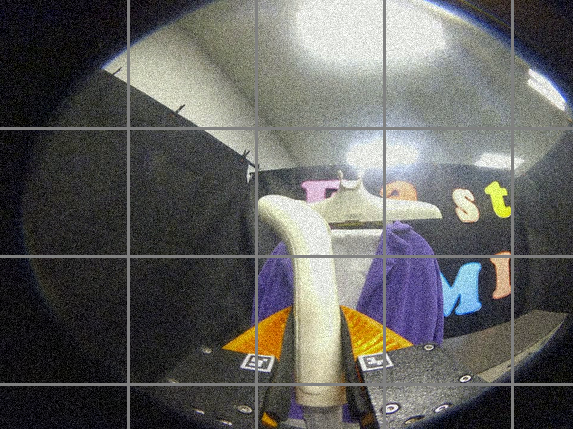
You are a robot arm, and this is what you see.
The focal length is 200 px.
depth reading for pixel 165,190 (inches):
26.4
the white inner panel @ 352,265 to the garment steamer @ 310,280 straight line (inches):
8.8
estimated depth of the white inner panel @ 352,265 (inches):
12.2
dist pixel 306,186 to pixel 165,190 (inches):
26.8
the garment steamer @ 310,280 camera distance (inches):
4.6
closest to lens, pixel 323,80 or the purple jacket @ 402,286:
purple jacket @ 402,286
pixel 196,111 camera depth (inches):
45.4
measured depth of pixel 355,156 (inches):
104.3
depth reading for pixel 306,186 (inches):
39.6
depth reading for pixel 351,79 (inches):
55.8
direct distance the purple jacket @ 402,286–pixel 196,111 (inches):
63.8
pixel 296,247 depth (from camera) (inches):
5.4
